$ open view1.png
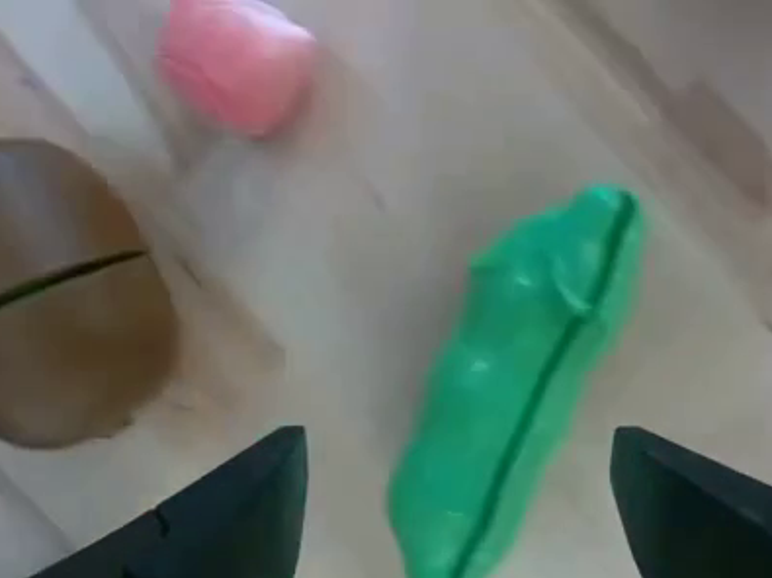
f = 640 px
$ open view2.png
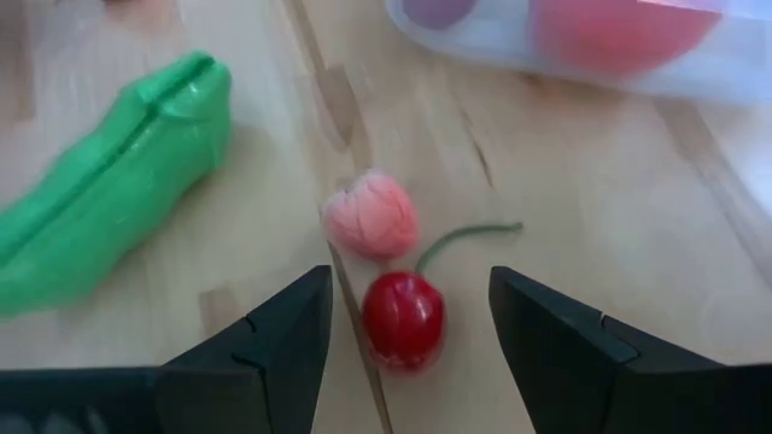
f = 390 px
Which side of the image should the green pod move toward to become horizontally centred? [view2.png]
Right.
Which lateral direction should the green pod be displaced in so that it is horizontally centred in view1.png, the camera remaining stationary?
Left.
